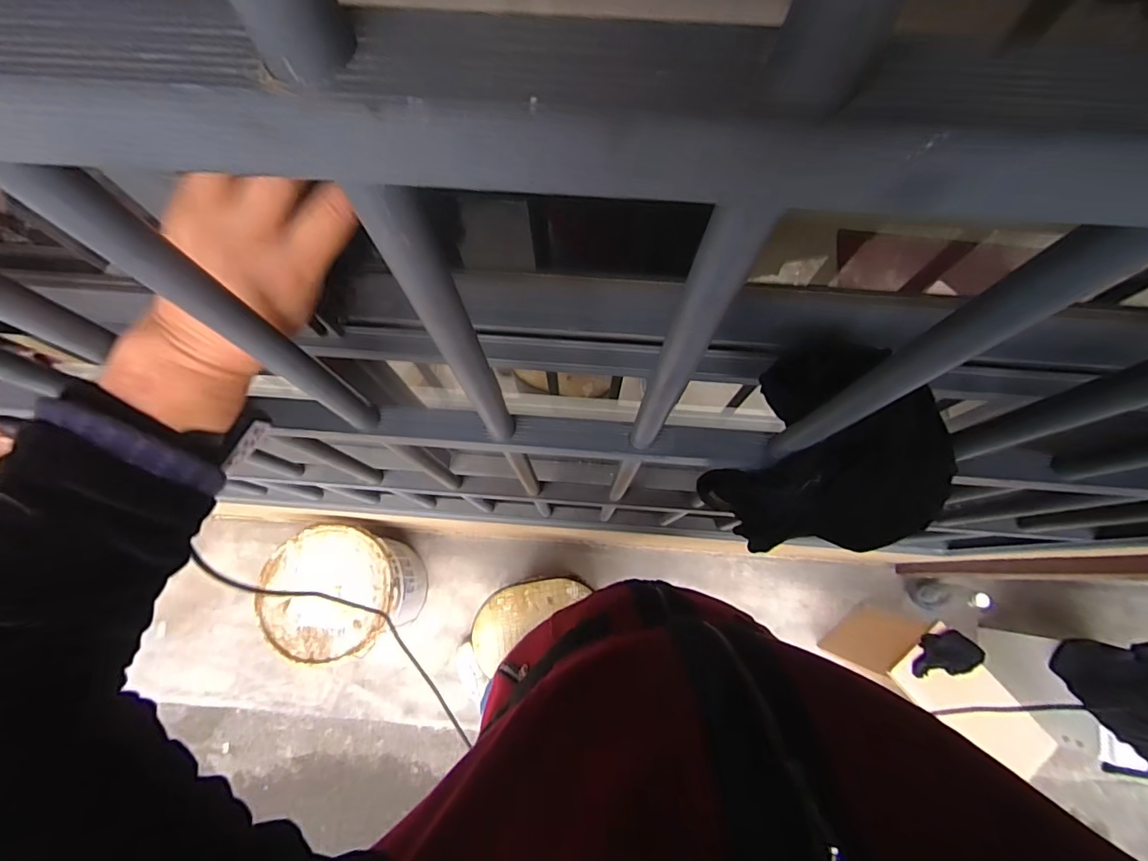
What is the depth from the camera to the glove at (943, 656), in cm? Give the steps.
Edges: (912, 661), (985, 656)
Physical size across the view ≈ 15.8 cm
Size in the image = √((985 − 912)² + (661 − 656)²) = 73 px
Focal length ≈ 510 px
Depth = focal length × physical size / size in the image = 510 × 15.8 / 73 = 110.4 cm
